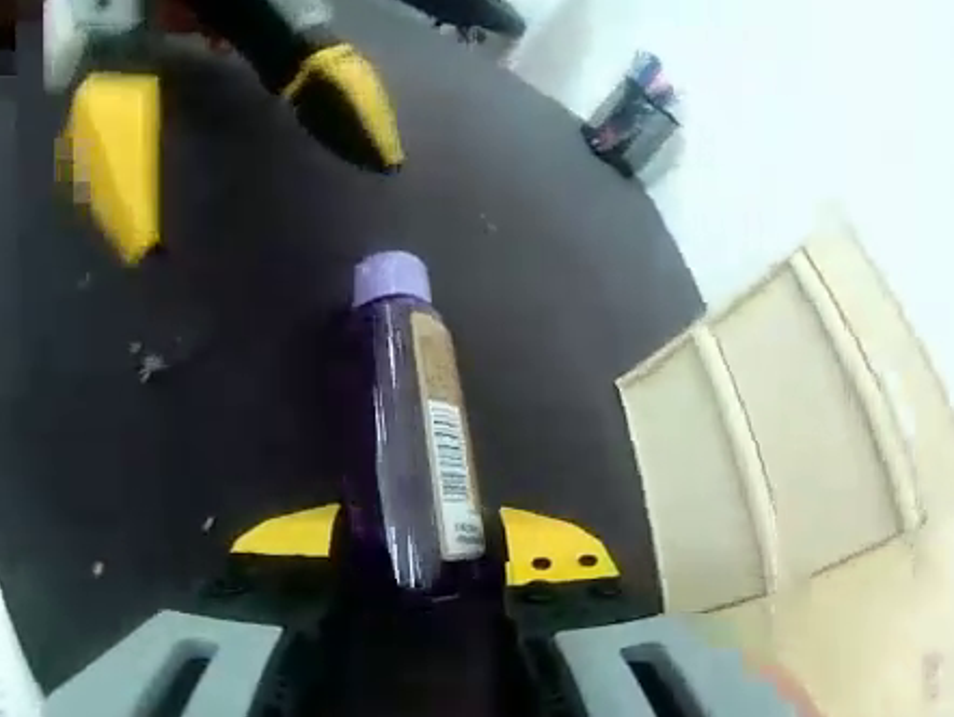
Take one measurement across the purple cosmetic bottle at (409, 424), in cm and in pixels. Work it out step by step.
Actual size ~ 2.9 cm
Opposite edges: (356, 434), (465, 415)
Apparent size = sqrt((465 - 356)**2 + (434 - 415)**2) = 111 px
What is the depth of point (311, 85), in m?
0.156
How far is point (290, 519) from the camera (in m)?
0.094
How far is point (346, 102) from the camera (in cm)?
15.7
